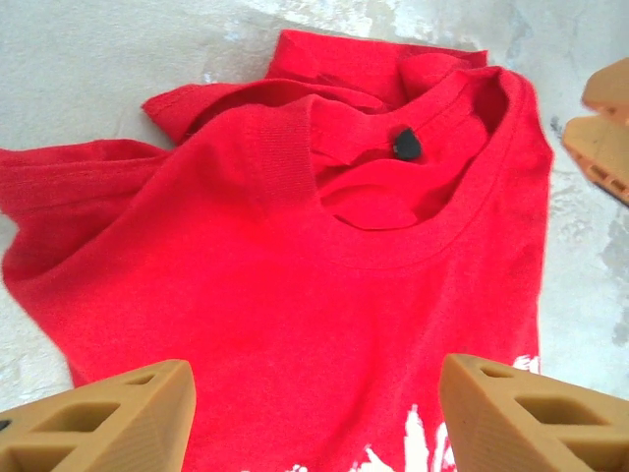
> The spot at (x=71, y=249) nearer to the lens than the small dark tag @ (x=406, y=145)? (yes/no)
yes
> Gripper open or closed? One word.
Open
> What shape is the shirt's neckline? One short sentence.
The neckline is rounded.
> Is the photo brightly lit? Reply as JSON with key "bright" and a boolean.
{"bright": true}
